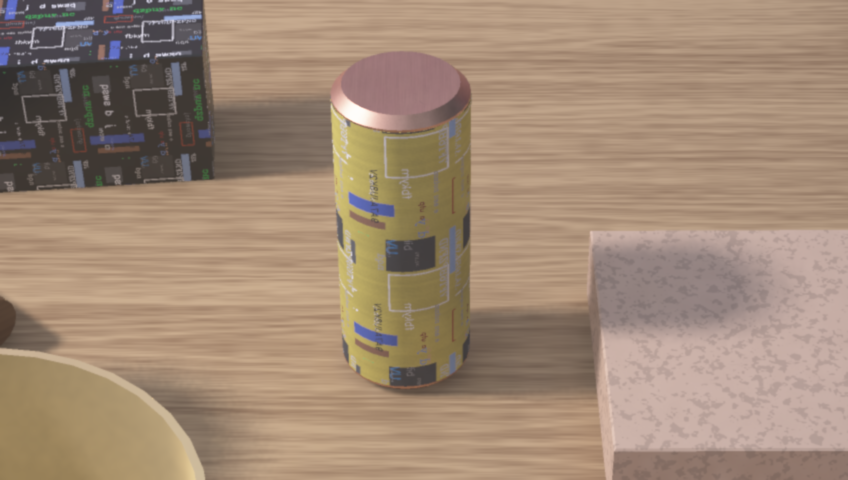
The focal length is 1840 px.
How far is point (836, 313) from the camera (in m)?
0.74
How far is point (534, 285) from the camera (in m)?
0.81
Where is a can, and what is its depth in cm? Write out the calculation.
Pixel: (403, 217)
Endpoints: (400, 51), (400, 388)
Apparent size = 388 - 51 = 337 px
Physical size ≈ 13.9 cm
Depth = focal length · physical size / apparent size = 1840 · 13.9 / 337 = 75.9 cm
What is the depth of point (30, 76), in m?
0.83
